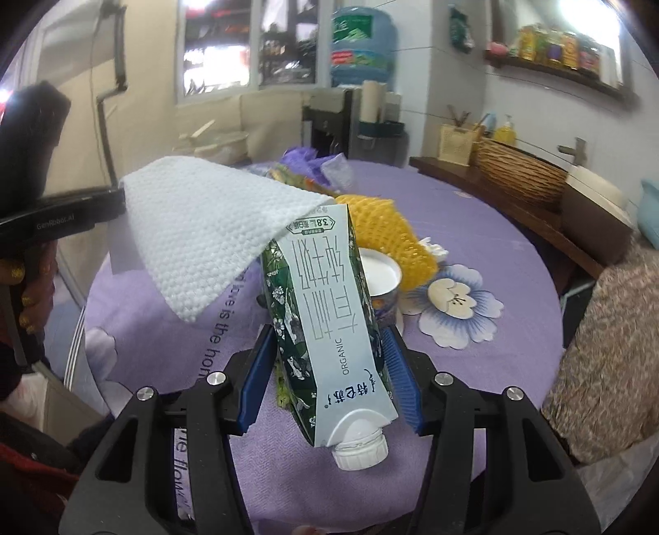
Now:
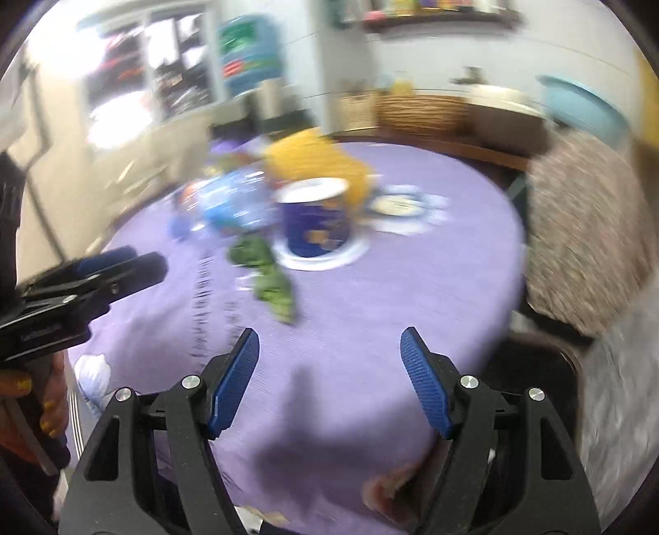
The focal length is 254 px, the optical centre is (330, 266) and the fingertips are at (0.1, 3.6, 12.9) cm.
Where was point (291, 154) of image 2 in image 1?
[363, 214]
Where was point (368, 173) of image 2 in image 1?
[432, 266]
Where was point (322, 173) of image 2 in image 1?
[386, 250]
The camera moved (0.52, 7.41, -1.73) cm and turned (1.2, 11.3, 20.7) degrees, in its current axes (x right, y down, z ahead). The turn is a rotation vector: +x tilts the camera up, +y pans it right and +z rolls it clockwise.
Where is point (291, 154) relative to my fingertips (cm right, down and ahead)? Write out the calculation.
Same point in image 1: (363, 214)
Lens distortion: too large to triangulate
Depth by eye ≈ 22.3 cm
Right of the camera ≈ -3.7 cm
Down from the camera ≈ -10.7 cm
Offset = (right, down, depth) − fingertips = (-3.7, -10.7, 22.3) − (0.1, 3.6, 12.9) = (-3.8, -14.3, 9.4) cm
Between the fingers? no
